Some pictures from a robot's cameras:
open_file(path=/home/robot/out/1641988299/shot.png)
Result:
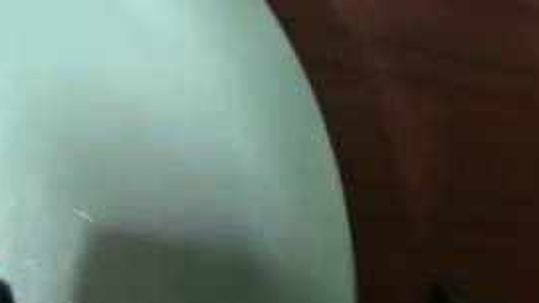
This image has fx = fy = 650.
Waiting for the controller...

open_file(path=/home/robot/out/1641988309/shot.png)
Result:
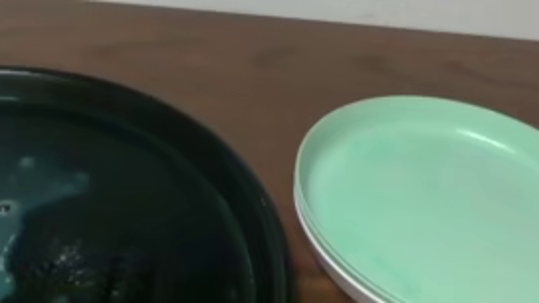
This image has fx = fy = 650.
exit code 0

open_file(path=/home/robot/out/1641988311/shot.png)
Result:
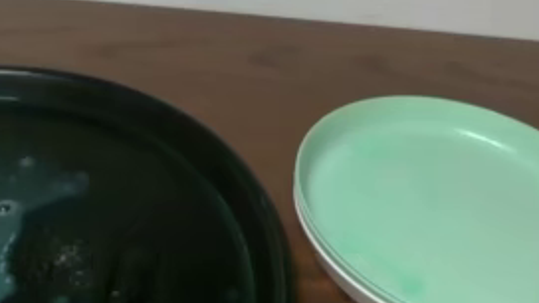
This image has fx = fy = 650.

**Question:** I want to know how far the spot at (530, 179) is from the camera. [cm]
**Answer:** approx. 41.9cm

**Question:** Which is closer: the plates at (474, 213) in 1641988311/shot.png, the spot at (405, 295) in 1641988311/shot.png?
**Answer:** the spot at (405, 295) in 1641988311/shot.png

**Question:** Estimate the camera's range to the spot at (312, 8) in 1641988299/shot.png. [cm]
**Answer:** approx. 17.8cm

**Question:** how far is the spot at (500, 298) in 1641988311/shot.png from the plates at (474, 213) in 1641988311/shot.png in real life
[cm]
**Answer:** approx. 6.4cm

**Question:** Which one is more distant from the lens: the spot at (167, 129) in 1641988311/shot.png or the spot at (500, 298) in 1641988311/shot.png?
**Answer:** the spot at (167, 129) in 1641988311/shot.png

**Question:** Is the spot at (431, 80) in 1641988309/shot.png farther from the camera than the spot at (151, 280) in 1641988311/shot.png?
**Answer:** yes

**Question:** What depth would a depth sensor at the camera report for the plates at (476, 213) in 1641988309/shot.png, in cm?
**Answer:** approx. 39.1cm

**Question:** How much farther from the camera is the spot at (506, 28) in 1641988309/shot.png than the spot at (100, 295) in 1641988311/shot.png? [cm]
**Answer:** 30.8cm

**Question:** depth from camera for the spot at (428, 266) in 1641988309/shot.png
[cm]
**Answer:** approx. 35.3cm

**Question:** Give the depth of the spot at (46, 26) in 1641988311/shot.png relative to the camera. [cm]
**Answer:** approx. 54.9cm

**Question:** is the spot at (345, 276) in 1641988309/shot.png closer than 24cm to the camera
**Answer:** no

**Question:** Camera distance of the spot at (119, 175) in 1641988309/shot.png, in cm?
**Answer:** approx. 37.8cm

